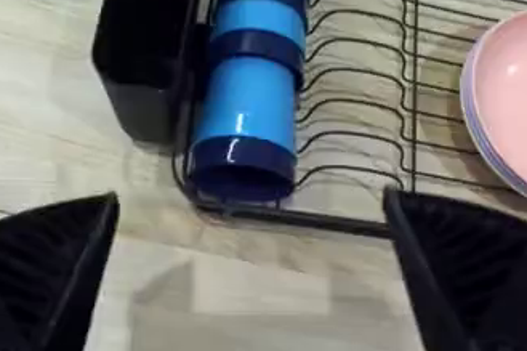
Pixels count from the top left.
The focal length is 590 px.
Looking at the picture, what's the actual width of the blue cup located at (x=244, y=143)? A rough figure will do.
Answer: 63 mm.
